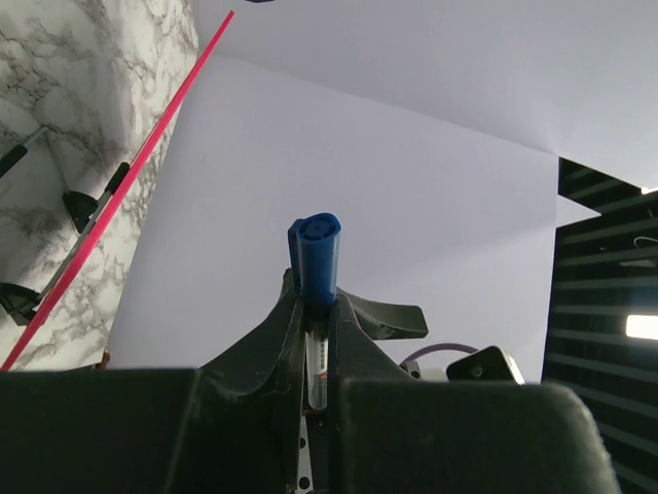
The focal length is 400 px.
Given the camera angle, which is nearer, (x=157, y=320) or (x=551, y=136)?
(x=157, y=320)

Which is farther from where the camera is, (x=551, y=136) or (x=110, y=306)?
(x=551, y=136)

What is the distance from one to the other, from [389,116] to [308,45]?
0.254 meters

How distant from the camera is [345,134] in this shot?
0.950 meters

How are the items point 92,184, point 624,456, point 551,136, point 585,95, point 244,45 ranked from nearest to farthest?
point 92,184 → point 585,95 → point 244,45 → point 551,136 → point 624,456

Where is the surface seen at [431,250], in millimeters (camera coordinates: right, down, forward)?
(232, -3, 939)

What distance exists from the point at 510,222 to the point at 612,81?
13.74 inches

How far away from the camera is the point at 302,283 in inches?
4.80

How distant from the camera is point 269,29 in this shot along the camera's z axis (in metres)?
0.809

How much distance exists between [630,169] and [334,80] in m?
0.771

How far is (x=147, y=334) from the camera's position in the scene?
827 mm

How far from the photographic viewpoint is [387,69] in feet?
2.792

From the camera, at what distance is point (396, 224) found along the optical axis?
93.6 cm

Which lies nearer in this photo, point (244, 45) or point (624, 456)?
point (244, 45)

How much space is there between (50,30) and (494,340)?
37.37 inches

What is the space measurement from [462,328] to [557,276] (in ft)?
7.706

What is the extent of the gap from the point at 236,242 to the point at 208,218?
0.267 feet

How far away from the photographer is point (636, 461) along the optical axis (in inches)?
91.78

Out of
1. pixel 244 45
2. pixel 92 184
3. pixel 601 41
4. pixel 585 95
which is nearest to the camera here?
pixel 92 184

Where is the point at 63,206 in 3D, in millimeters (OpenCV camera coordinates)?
(-349, -59, 518)

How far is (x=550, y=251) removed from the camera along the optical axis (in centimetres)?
97.6

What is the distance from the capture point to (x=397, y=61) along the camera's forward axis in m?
0.819

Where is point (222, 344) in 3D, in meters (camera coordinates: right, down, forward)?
(-0.230, 0.194, 0.846)
